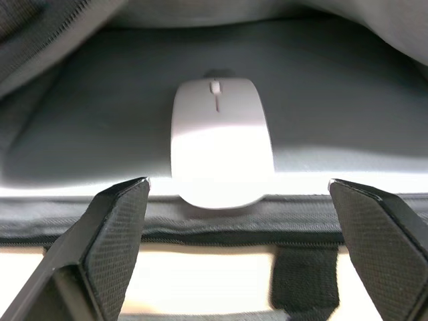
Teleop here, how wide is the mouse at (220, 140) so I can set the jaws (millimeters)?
51mm
